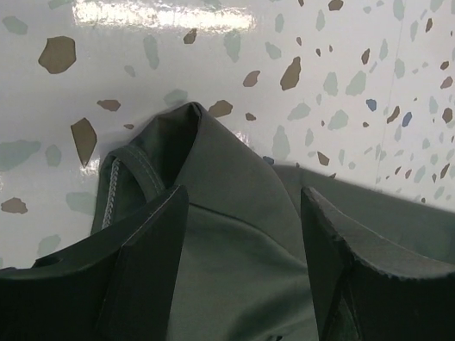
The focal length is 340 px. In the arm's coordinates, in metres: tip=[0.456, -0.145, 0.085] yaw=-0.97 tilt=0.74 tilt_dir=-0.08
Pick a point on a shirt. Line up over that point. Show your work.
Shirt: at (231, 195)
Going straight down, the gripper lands at: (205, 161)
Offset right in the picture ≈ 0.016 m
Offset up in the picture ≈ -0.024 m
Picture right, in the arm's axes = (cos(yaw), sin(yaw)) = (cos(-0.97), sin(-0.97)) = (0.565, -0.825)
Picture up, in the arm's axes = (-sin(yaw), cos(yaw)) = (0.825, 0.565)
Move = offset right × picture right + offset up × picture up = 0.016 × (0.565, -0.825) + (-0.024) × (0.825, 0.565) = (-0.011, -0.027) m
New position = tip + move = (0.456, -0.145) + (-0.011, -0.027) = (0.445, -0.172) m
Length of the move = √((-0.011)² + (-0.027)²) = 0.029 m
Lined up before the move (within 0.02 m)? 0.029 ≥ 0.02, so no
